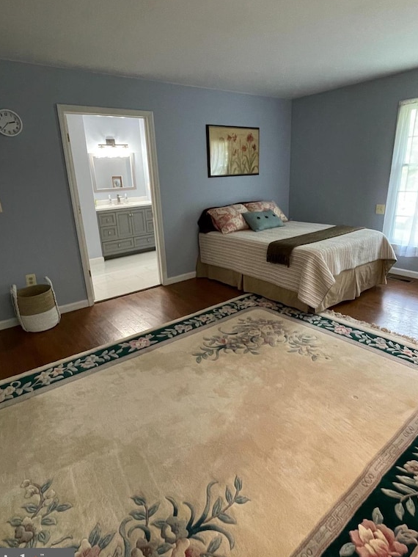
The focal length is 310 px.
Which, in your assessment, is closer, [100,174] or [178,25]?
[178,25]

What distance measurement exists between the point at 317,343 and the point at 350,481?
1.19m

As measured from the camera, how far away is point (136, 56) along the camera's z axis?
264cm

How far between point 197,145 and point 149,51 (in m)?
1.46

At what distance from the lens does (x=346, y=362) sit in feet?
7.56

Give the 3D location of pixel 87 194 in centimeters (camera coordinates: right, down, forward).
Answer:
(-192, -133, 490)

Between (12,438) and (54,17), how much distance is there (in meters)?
2.55

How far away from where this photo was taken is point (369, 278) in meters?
3.59

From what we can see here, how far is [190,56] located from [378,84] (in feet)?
8.09

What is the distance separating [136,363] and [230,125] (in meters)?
3.36

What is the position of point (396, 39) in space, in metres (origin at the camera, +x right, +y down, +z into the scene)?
(1.55, -1.98, 2.54)

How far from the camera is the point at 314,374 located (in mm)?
2191

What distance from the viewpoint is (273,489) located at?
1.45 m

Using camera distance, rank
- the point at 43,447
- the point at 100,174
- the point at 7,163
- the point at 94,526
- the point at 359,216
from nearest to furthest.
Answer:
the point at 94,526 < the point at 43,447 < the point at 7,163 < the point at 359,216 < the point at 100,174

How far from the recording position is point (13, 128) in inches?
107

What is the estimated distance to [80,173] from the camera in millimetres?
4712

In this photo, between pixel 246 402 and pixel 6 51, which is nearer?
pixel 246 402

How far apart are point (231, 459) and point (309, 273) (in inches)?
72.8

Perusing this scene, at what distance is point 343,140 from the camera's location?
424 centimetres

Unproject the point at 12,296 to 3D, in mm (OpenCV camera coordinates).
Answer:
(-1882, 172, 3002)

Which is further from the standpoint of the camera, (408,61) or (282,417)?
(408,61)

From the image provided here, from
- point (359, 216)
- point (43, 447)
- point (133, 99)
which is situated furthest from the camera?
point (359, 216)

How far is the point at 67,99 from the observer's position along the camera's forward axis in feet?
9.65
